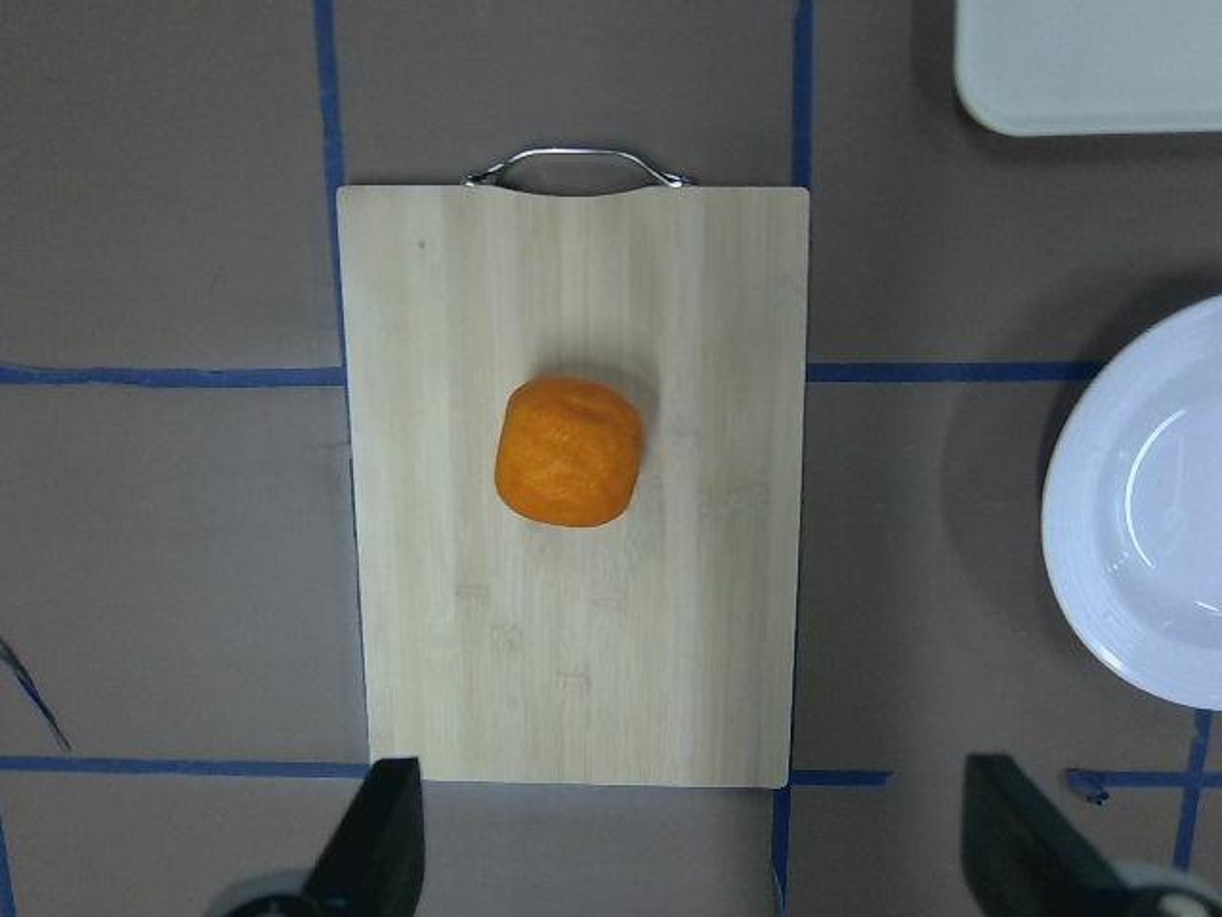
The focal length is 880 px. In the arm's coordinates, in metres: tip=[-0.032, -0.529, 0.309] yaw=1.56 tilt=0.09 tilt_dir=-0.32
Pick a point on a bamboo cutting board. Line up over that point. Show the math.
Bamboo cutting board: at (617, 650)
Where the gripper would land: (655, 463)
Offset right in the picture ≈ -0.021 m
Offset up in the picture ≈ -0.102 m
Picture right, in the arm's axes = (cos(yaw), sin(yaw)) = (cos(1.56), sin(1.56)) = (0.011, 1.000)
Picture up, in the arm's axes = (-sin(yaw), cos(yaw)) = (-1.000, 0.011)
Move = offset right × picture right + offset up × picture up = -0.021 × (0.011, 1.000) + (-0.102) × (-1.000, 0.011) = (0.102, -0.022) m
New position = tip + move = (-0.032, -0.529) + (0.102, -0.022) = (0.070, -0.551) m
Length of the move = √(0.102² + (-0.022)²) = 0.104 m
Already lined up (within 0.02 m)? 0.104 ≥ 0.02, so no
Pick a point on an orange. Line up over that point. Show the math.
Orange: at (569, 434)
Where the gripper would land: (655, 463)
Offset right in the picture ≈ -0.040 m
Offset up in the picture ≈ 0.025 m
Picture right, in the arm's axes = (cos(yaw), sin(yaw)) = (cos(1.56), sin(1.56)) = (0.011, 1.000)
Picture up, in the arm's axes = (-sin(yaw), cos(yaw)) = (-1.000, 0.011)
Move = offset right × picture right + offset up × picture up = -0.040 × (0.011, 1.000) + 0.025 × (-1.000, 0.011) = (-0.025, -0.040) m
New position = tip + move = (-0.032, -0.529) + (-0.025, -0.040) = (-0.057, -0.569) m
Length of the move = √((-0.025)² + (-0.040)²) = 0.047 m
Already lined up (within 0.02 m)? 0.047 ≥ 0.02, so no
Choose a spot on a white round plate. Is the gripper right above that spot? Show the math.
White round plate: at (1135, 472)
Where the gripper would land: (655, 463)
Offset right in the picture ≈ 0.239 m
Offset up in the picture ≈ -0.003 m
Picture right, in the arm's axes = (cos(yaw), sin(yaw)) = (cos(1.56), sin(1.56)) = (0.011, 1.000)
Picture up, in the arm's axes = (-sin(yaw), cos(yaw)) = (-1.000, 0.011)
Move = offset right × picture right + offset up × picture up = 0.239 × (0.011, 1.000) + (-0.003) × (-1.000, 0.011) = (0.006, 0.239) m
New position = tip + move = (-0.032, -0.529) + (0.006, 0.239) = (-0.026, -0.290) m
Length of the move = √(0.006² + 0.239²) = 0.239 m
Lined up (within 0.02 m)? 0.239 ≥ 0.02, so no
